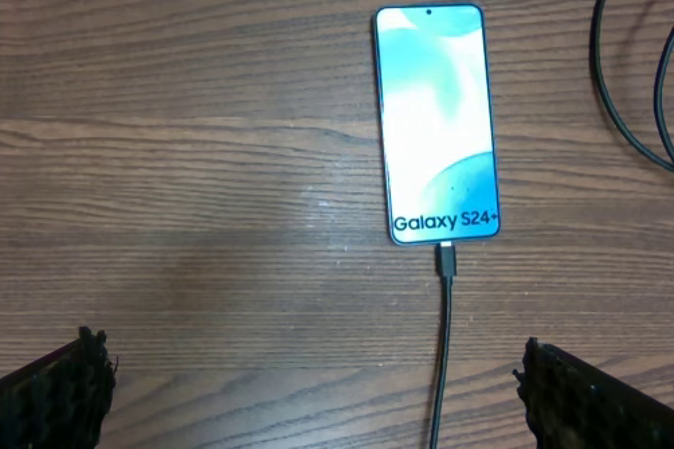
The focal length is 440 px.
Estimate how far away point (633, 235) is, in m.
0.308
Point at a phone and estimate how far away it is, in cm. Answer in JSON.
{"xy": [438, 124], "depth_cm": 28.9}
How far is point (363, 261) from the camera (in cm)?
29.0
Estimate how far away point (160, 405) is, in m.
0.277
